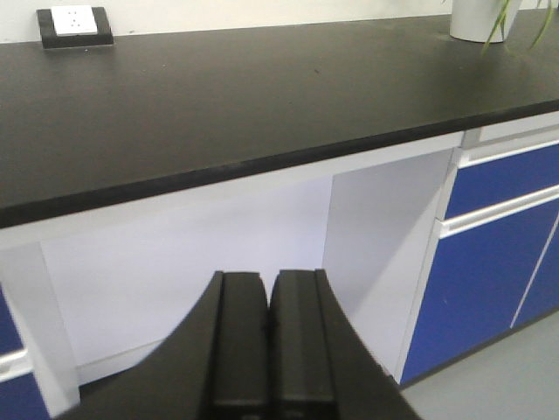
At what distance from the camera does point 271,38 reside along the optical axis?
1.10 m

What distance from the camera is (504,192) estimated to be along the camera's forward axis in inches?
33.41

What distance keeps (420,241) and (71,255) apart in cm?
71.5

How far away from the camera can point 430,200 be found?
2.670ft

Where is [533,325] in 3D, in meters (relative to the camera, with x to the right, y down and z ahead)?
(0.820, 0.417, 1.340)

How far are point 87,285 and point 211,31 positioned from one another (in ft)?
2.33

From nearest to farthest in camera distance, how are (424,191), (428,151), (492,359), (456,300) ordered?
(428,151), (424,191), (456,300), (492,359)

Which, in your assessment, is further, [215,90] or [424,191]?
[424,191]

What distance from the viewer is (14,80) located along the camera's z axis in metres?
0.77

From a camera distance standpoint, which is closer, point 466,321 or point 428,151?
point 428,151

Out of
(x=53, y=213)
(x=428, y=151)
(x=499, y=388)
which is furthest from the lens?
(x=499, y=388)

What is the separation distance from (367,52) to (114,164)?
0.69 metres

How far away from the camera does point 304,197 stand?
3.667 feet

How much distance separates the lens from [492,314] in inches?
43.48

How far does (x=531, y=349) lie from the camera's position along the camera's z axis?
125.7cm

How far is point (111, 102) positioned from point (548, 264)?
1.11m

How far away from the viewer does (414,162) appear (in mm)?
826

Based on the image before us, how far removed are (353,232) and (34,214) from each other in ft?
2.60

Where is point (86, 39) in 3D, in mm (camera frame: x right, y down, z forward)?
(-406, -337, 969)

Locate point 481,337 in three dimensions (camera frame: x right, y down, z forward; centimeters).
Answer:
(56.1, 38.6, 114.1)

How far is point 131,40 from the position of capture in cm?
104.2

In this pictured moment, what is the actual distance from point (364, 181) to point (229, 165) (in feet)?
1.79

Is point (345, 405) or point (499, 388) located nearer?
point (345, 405)
